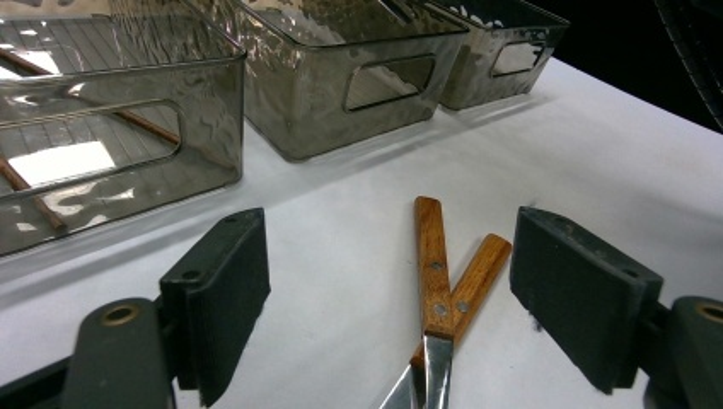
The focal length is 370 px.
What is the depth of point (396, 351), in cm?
15.9
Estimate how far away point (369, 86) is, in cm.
32.6
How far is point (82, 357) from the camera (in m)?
0.053
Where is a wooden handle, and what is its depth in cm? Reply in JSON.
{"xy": [437, 321], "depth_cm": 15.1}
